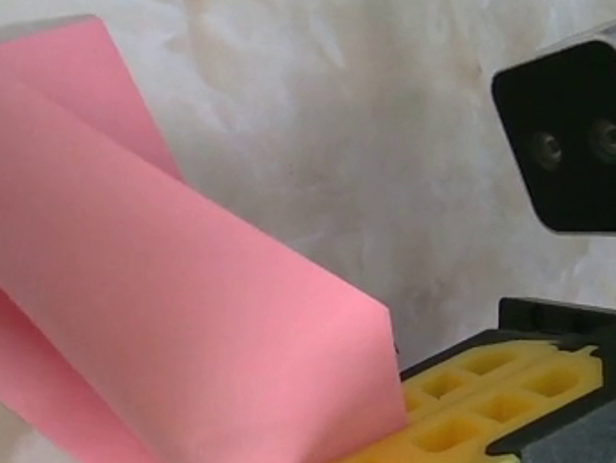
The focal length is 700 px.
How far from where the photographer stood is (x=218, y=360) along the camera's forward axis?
0.10 m

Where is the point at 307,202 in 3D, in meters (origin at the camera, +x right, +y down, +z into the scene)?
(0.000, -0.008, 0.187)

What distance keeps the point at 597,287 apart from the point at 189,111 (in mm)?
255

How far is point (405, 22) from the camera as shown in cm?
23.0

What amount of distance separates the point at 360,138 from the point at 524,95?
0.07 metres

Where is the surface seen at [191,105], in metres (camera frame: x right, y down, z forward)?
(-0.027, -0.028, 0.158)

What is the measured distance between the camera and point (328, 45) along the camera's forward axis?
19.8cm

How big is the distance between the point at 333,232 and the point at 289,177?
0.02m

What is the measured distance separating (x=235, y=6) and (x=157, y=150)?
46 mm

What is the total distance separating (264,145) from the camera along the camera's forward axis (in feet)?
0.58

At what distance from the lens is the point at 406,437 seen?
0.12 m

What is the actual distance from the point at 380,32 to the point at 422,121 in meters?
0.03

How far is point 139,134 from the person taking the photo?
0.15 meters

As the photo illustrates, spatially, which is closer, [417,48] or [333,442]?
[333,442]

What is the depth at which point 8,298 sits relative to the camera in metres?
0.12

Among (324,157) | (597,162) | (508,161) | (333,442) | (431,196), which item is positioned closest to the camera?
(333,442)

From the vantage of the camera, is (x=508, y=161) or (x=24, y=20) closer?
(x=24, y=20)

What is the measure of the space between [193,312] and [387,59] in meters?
0.14

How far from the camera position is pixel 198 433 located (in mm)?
104

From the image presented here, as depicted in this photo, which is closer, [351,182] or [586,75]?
[586,75]

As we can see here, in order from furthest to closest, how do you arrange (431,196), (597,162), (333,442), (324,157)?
(431,196)
(324,157)
(597,162)
(333,442)

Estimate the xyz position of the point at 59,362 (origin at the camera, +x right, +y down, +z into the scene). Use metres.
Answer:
(-0.047, 0.025, 0.129)

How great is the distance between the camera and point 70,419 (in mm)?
129
